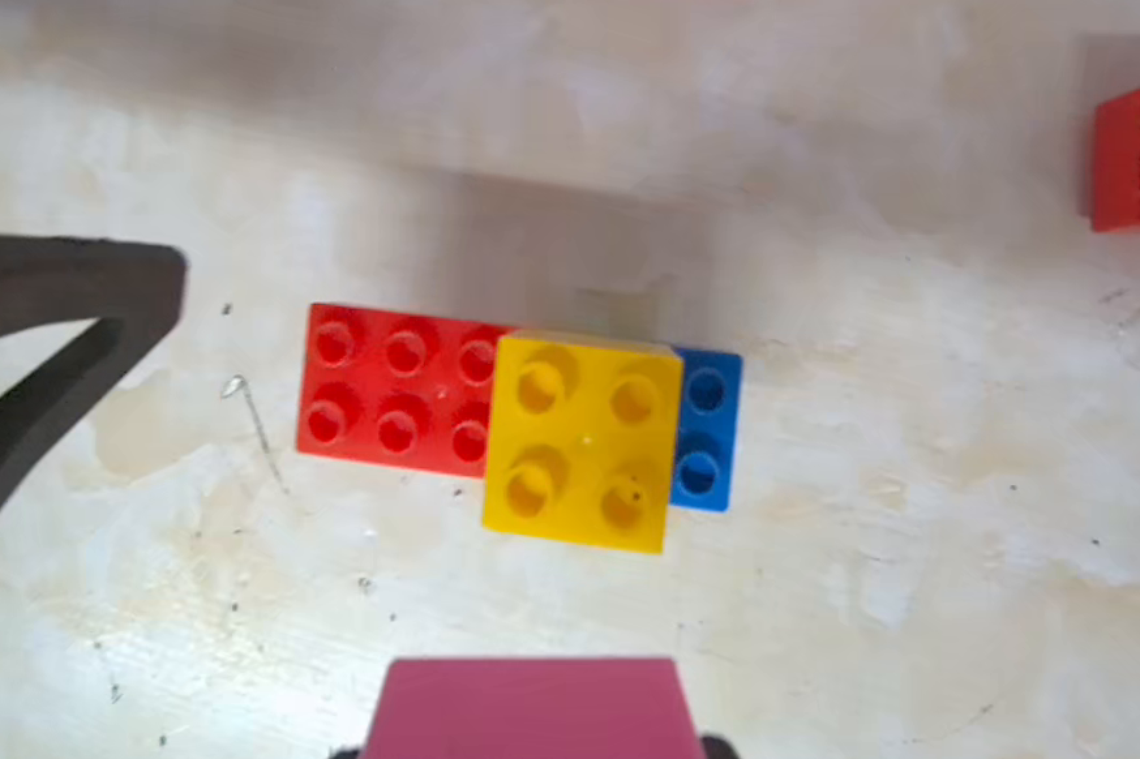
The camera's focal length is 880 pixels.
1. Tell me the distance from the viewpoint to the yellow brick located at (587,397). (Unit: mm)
167
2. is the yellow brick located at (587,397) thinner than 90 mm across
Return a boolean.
True
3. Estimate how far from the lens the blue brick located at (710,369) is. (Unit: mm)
188
